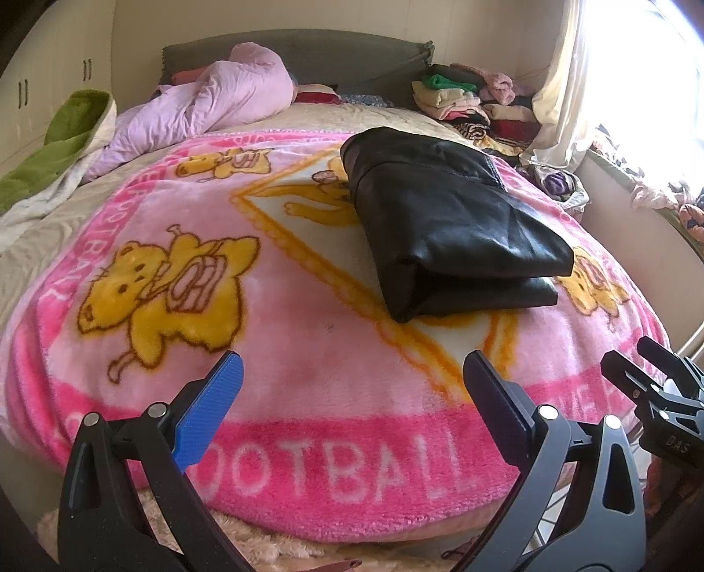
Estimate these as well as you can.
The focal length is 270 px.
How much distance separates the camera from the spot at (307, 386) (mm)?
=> Looks like 179 millimetres.
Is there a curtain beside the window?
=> Yes, there is.
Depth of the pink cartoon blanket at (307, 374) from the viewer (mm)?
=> About 185 millimetres.
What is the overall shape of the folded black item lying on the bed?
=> It is roughly rectangular.
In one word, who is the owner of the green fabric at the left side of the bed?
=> Unknown.
